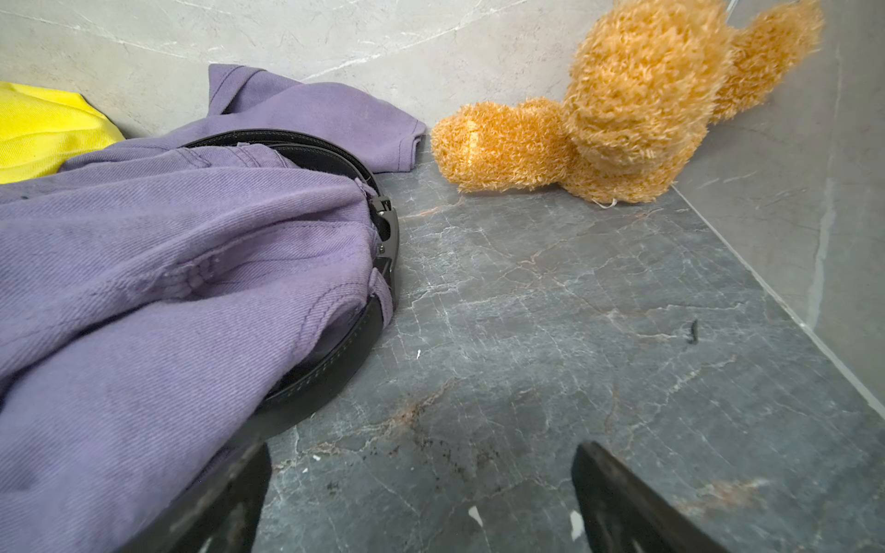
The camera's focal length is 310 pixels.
The distance from the camera to the black leather belt seen at (311, 383) is 6.1 inches.
Seen from the wrist camera, the black leather belt seen at (311, 383) is offset from the fingertips by 2.3 inches to the left.
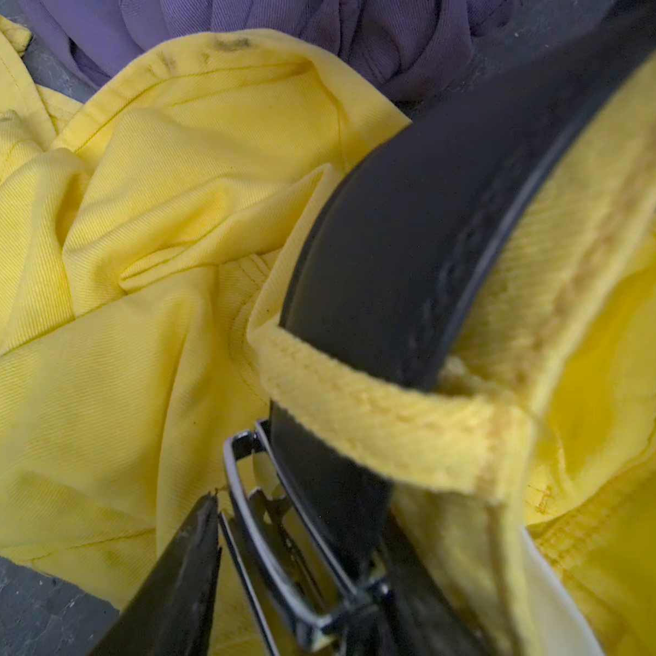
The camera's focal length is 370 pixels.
The distance from the camera to the shiny metal buckle is 2.6 inches.
Seen from the wrist camera, the shiny metal buckle is offset from the fingertips by 0.3 inches to the right.
